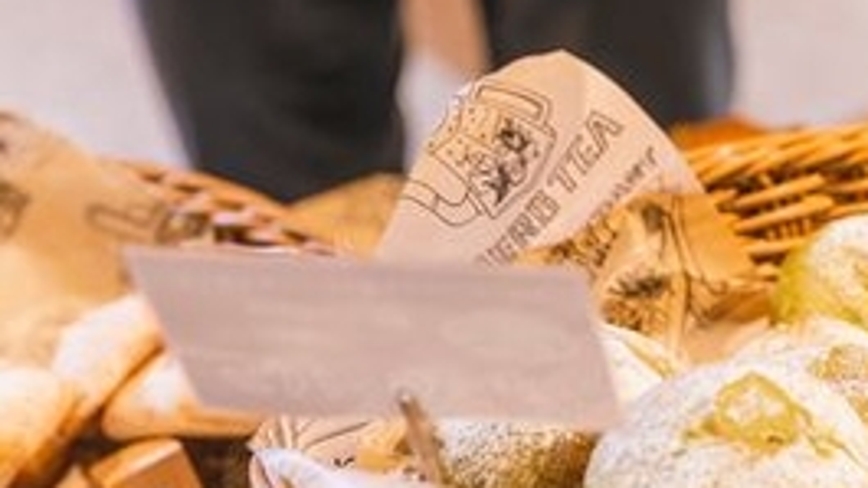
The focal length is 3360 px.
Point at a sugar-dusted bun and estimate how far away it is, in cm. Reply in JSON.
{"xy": [751, 483], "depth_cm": 77.0}
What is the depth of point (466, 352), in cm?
71.6
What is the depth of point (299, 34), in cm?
151.1
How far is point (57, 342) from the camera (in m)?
0.963
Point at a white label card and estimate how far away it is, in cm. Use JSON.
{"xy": [381, 338], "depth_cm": 71.9}
